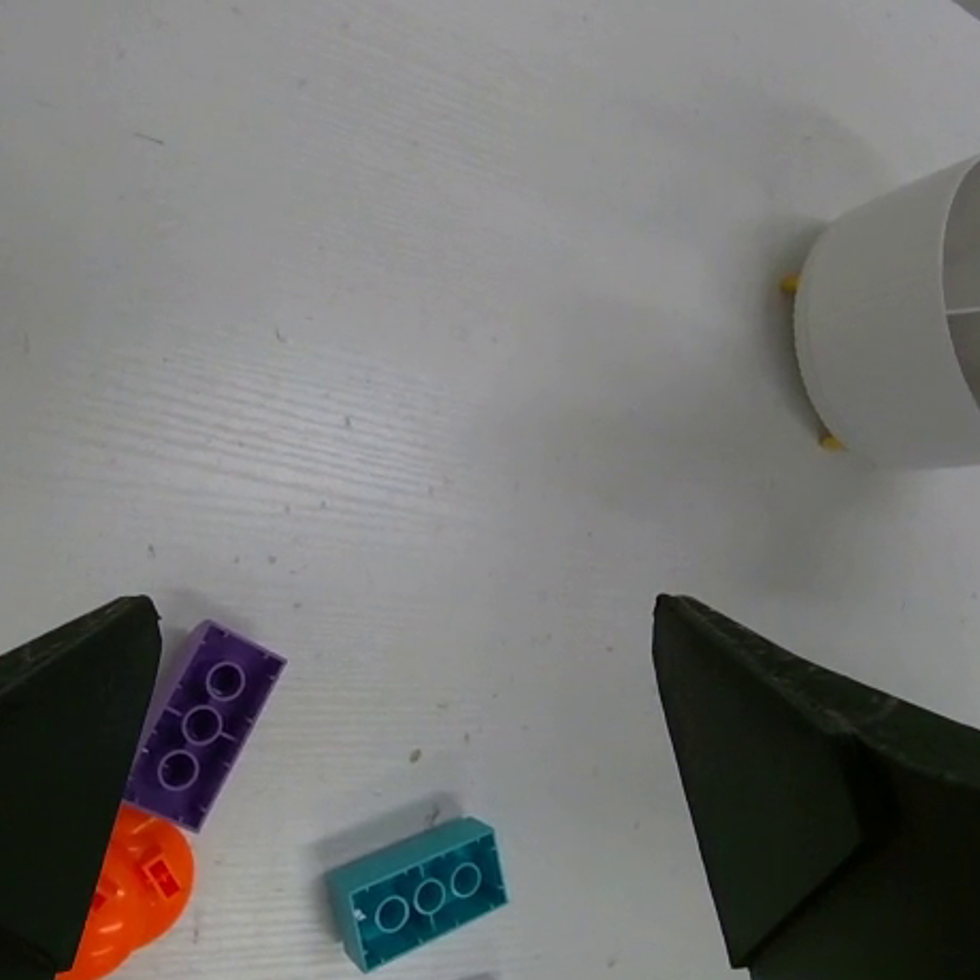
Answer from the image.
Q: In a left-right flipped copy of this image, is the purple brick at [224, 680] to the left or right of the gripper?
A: right
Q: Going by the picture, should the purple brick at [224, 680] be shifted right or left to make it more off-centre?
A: left
